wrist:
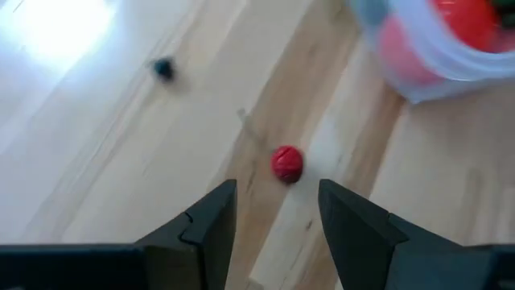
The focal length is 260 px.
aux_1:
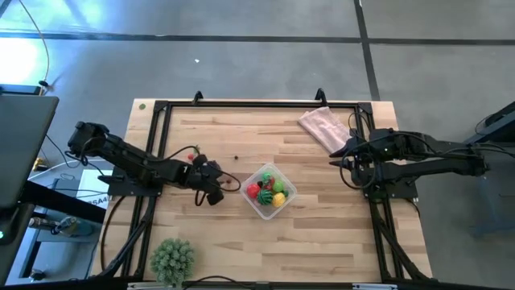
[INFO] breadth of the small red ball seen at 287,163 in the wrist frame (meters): 0.019
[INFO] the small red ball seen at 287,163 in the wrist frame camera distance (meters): 0.149
